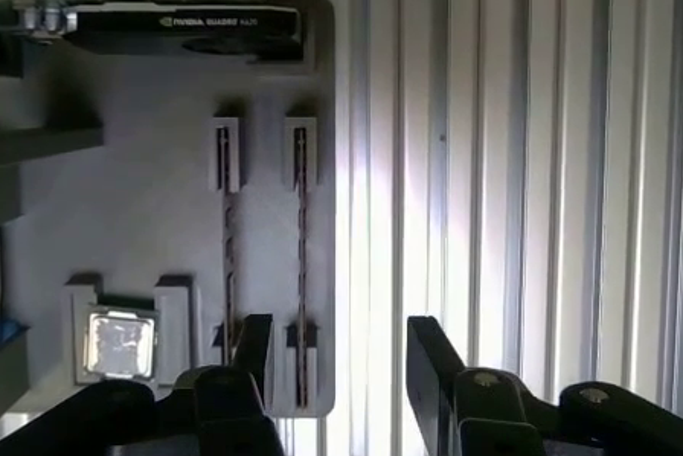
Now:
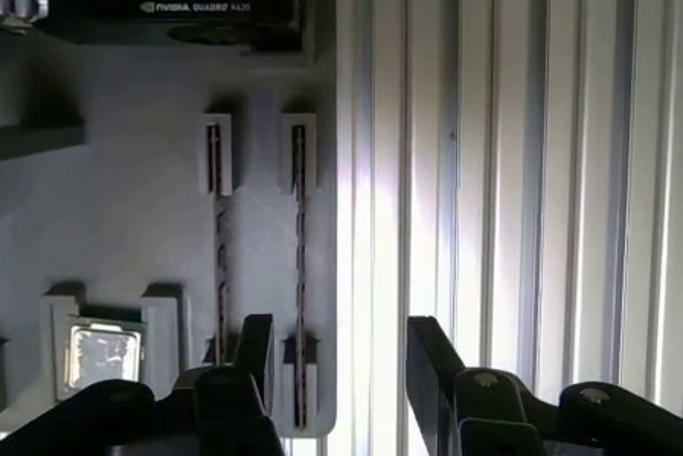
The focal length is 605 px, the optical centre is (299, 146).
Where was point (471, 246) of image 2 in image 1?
[460, 239]
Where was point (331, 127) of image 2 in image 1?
[330, 129]
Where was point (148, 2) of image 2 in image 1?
[166, 17]
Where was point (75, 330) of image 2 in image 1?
[93, 317]
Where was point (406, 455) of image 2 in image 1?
[400, 434]
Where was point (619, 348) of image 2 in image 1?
[598, 334]
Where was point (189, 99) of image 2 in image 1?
[200, 104]
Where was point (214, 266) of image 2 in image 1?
[222, 258]
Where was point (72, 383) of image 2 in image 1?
[90, 367]
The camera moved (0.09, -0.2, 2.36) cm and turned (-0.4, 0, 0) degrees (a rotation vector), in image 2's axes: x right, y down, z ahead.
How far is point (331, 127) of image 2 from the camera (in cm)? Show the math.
Same point in image 1: (330, 129)
Lens distortion: small
Without the rotation = (330, 129) rotated by (0.4, 0, 0) degrees = (330, 125)
Parallax in y = 125 - 127 = -2 px, too small to triangulate
Depth by eye ≈ 27.8 cm
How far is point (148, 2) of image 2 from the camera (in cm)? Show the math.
Same point in image 1: (166, 17)
Lens distortion: small
Without the rotation = (166, 17) rotated by (0.4, 0, 0) degrees = (166, 13)
Parallax in x = 166 - 148 = 18 px
Pixels from centre = 166 - 299 = -133 px
Depth = (focal length × move right - pixels from centre × move ahead) / parallax = (605 × 0.09 - (-133) × 2.36) / 18 = (54.45 - (-313.88)) / 18 = 368.33 / 18 = 20.5 cm
